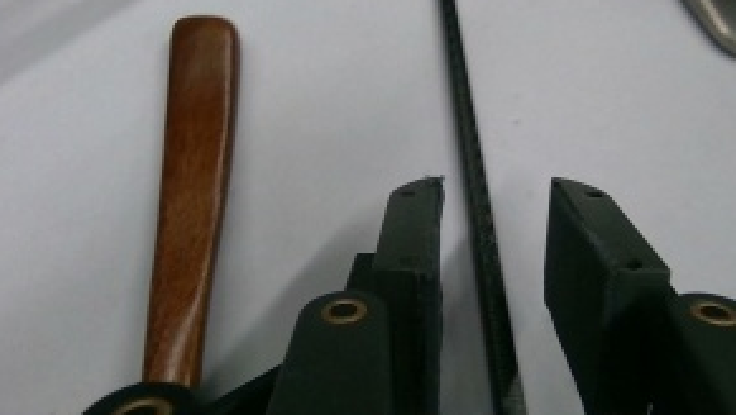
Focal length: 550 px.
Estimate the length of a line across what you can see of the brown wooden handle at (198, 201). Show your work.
Real size: about 1.2 cm
Edges: (160, 198), (223, 204)
Size in pixels = sqrt((223 - 160)^2 + (204 - 198)^2) = 63 px
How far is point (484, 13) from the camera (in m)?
0.164
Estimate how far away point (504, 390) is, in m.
0.112
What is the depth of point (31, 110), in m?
0.124
